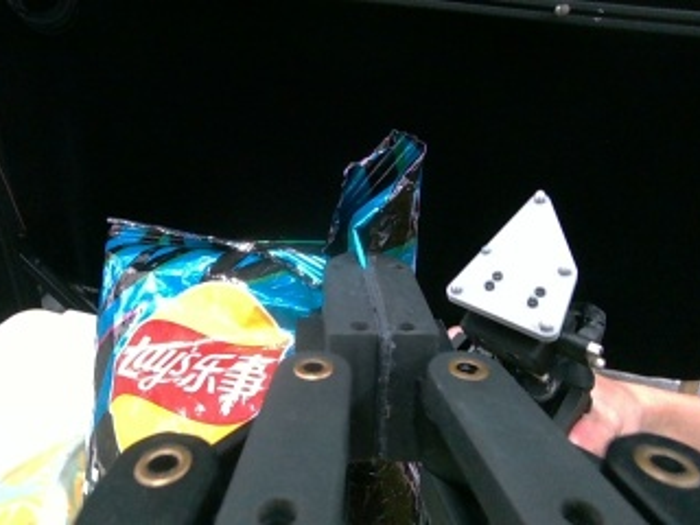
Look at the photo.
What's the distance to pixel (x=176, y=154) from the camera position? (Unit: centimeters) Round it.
Depth: 125 cm.
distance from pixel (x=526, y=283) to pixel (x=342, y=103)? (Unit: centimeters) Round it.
Around 98 cm, point to point.
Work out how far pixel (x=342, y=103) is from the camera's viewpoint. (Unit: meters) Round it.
Estimated at 1.13 m.
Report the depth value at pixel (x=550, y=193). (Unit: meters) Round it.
Somewhere near 1.17 m.
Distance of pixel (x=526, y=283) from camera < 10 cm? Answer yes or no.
no
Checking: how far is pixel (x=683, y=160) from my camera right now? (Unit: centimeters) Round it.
It's roughly 110 cm from the lens.
